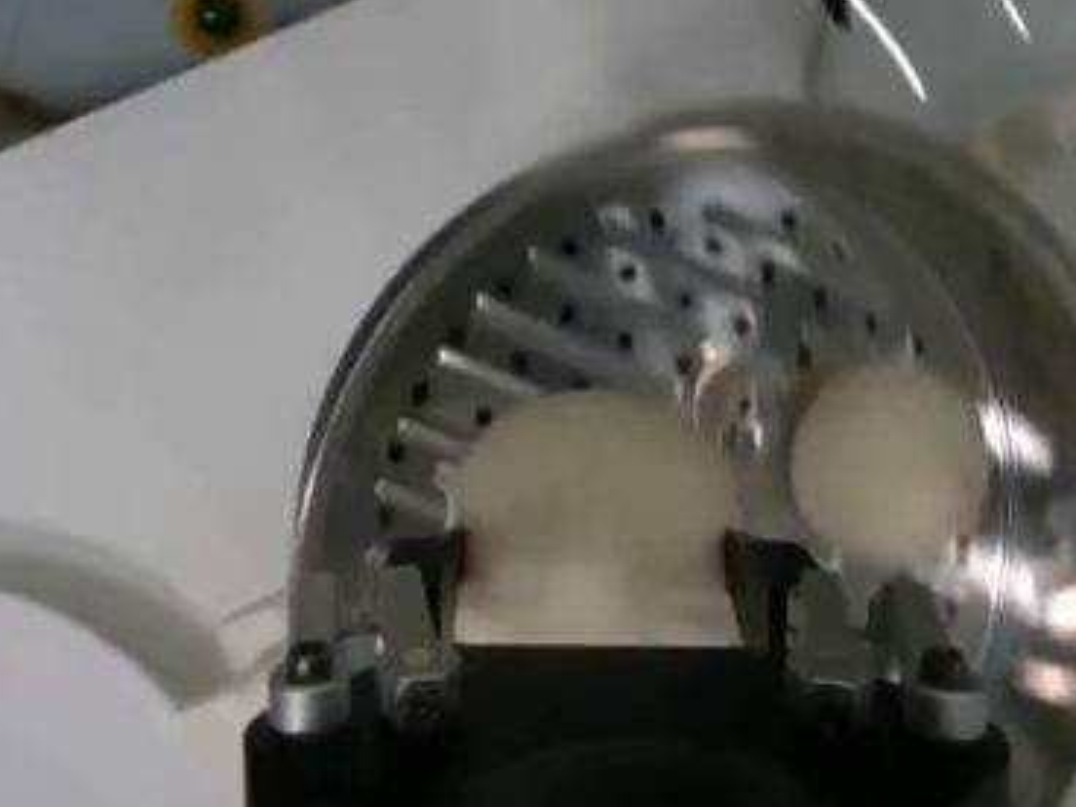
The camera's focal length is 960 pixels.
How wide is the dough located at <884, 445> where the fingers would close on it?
Around 69 millimetres across.
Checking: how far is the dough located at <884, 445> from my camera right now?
Looks like 341 millimetres.
